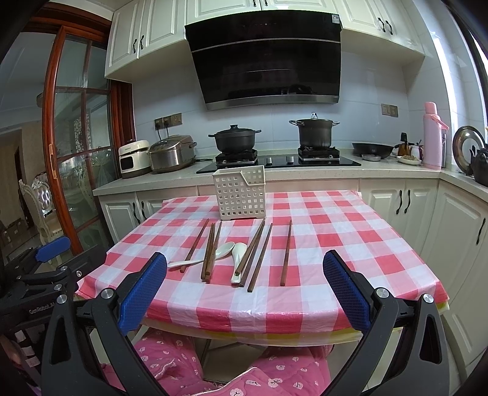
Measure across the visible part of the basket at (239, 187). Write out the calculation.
Physical span ≈ 14.3 cm
Opposite edges: (216, 195), (265, 191)
Span in the image = sqrt((265 - 216)^2 + (195 - 191)^2) = 49 px
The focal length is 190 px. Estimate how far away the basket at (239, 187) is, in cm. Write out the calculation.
Distance = focal length * physical span / span in the image = 190 * 14.3 / 49 = 55.4 cm
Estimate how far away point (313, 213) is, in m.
0.561
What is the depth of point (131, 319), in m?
0.064
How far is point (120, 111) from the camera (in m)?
1.264
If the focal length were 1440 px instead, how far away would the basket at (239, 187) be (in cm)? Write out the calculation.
Distance = focal length * physical span / span in the image = 1440 * 14.3 / 49 = 420.2 cm
